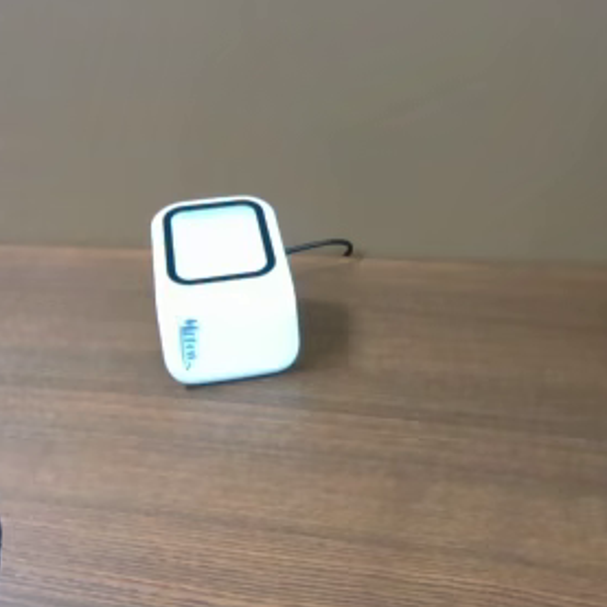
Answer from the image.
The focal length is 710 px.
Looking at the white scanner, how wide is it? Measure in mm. 89
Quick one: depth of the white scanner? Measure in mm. 469
